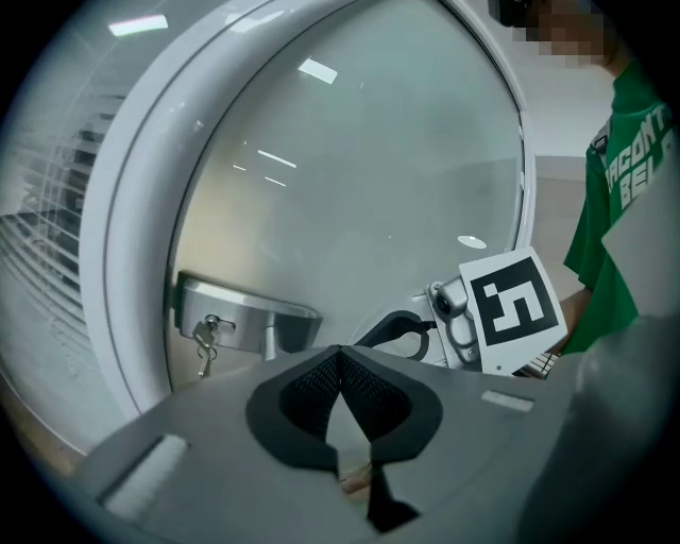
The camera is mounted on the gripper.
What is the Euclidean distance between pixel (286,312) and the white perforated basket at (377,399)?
I'd need a view that shows the white perforated basket, and this one doesn't.
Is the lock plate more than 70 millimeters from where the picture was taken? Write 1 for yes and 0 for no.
1
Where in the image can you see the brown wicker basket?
I don't see a brown wicker basket.
